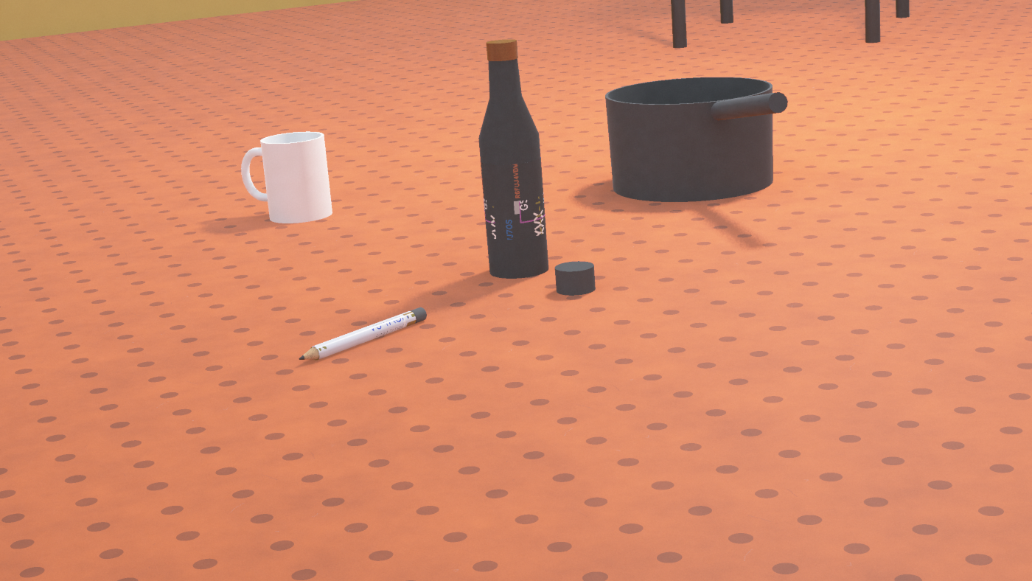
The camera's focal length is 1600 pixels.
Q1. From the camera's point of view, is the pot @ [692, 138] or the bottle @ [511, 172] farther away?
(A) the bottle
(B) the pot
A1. (B)

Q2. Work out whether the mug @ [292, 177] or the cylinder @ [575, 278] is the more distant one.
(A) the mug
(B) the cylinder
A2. (A)

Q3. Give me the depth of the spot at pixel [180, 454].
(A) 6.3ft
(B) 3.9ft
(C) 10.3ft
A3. (B)

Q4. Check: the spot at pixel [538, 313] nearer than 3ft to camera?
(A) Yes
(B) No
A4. (B)

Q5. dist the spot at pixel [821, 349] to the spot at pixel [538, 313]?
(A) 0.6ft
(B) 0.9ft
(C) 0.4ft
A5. (B)

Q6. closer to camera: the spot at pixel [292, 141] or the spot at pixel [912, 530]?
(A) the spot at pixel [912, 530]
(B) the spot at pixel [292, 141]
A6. (A)

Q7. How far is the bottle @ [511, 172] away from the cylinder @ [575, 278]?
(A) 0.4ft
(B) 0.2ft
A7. (A)

